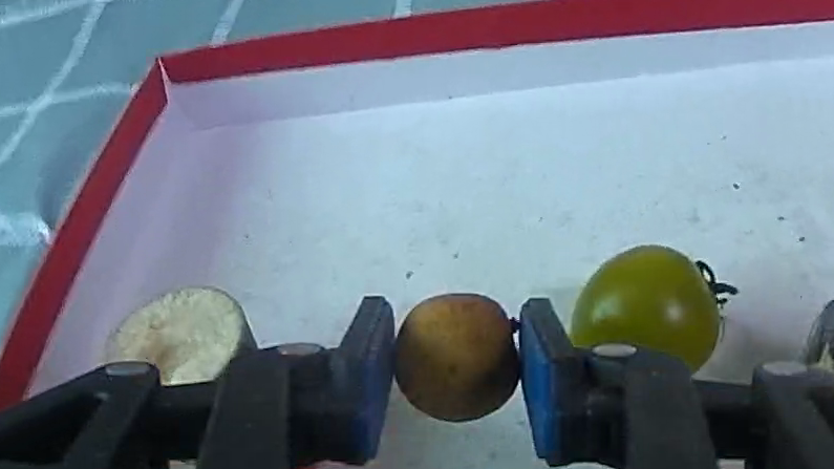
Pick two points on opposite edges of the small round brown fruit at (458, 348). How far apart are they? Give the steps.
True size ≈ 2.1 cm
Endpoints: (458, 293), (458, 422)
Size in pixels = 422 - 293 = 129 px
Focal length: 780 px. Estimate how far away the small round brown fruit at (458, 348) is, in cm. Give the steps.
Distance from the camera = focal length * true size / size in pixels = 780 * 2.1 / 129 = 12.7 cm
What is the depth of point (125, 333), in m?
0.169
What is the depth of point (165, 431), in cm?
8.6
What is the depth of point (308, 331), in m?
0.210
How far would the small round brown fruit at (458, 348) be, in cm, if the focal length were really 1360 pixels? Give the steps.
Distance from the camera = focal length * true size / size in pixels = 1360 * 2.1 / 129 = 22.1 cm
